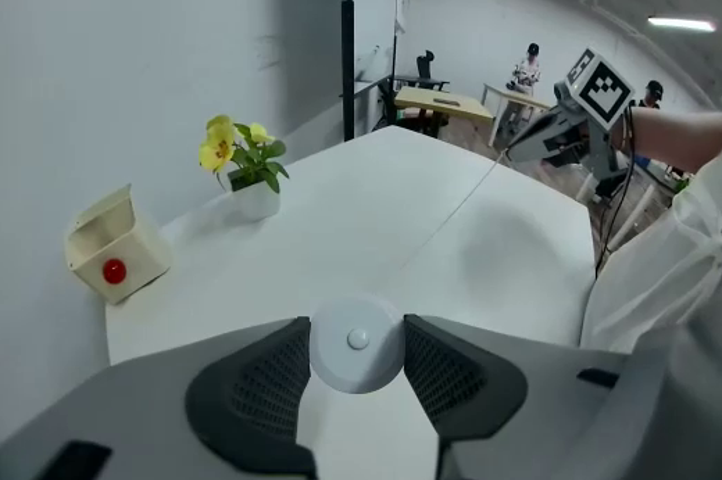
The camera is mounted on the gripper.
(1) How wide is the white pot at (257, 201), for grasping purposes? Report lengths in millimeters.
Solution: About 62 millimeters.
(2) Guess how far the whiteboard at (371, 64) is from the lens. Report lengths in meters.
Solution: That's 0.666 meters.
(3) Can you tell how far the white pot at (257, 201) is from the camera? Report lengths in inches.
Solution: About 11.4 inches from the camera.
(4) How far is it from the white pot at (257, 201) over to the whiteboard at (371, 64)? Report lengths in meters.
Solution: 0.677 meters or so.
